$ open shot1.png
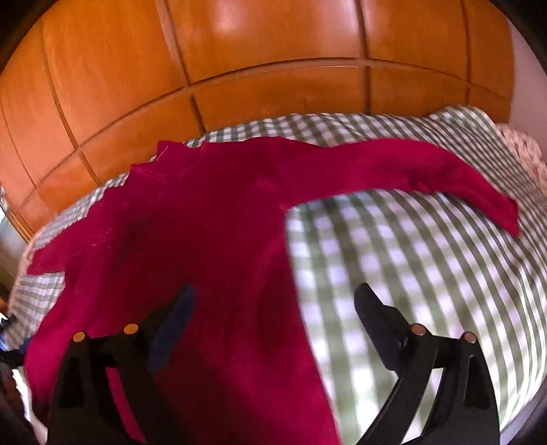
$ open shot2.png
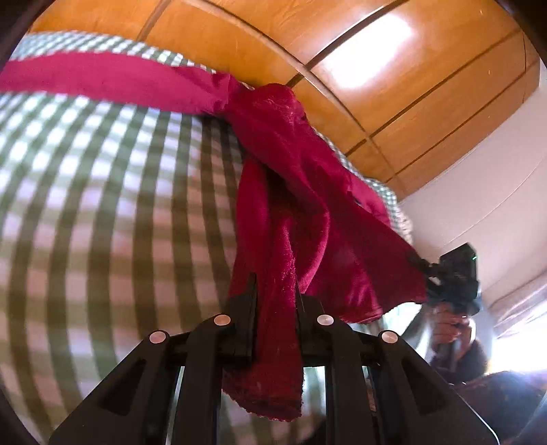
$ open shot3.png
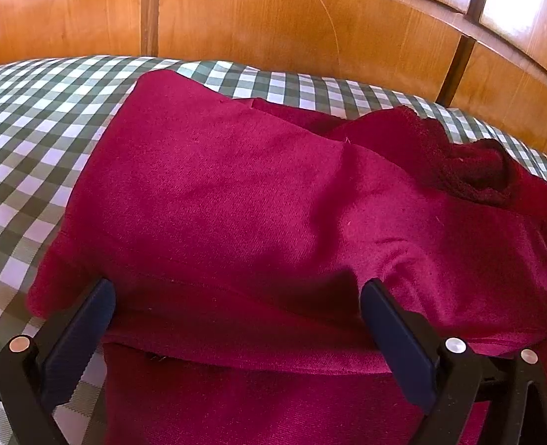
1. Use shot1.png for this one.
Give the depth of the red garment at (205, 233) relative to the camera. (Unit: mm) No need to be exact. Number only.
223
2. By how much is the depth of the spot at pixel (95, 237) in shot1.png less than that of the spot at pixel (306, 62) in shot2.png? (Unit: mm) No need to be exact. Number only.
168
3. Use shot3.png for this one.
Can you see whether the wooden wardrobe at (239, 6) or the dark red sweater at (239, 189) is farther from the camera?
wooden wardrobe
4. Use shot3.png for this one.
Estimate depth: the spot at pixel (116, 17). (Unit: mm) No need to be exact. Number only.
270
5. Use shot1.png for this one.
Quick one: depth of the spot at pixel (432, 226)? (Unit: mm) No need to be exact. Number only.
185
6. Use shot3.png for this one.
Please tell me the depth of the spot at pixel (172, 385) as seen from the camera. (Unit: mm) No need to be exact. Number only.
87
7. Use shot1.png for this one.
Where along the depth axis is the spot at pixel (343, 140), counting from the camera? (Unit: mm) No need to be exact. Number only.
319
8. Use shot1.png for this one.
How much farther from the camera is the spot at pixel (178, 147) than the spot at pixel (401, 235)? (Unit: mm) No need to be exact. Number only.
145
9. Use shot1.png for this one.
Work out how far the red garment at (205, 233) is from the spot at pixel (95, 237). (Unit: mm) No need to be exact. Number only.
205
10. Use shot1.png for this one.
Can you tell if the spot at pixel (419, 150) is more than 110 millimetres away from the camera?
Yes.
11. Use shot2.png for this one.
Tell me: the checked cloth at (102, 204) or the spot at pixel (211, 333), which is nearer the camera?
spot at pixel (211, 333)
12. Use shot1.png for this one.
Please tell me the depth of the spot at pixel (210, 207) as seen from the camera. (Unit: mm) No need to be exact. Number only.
247
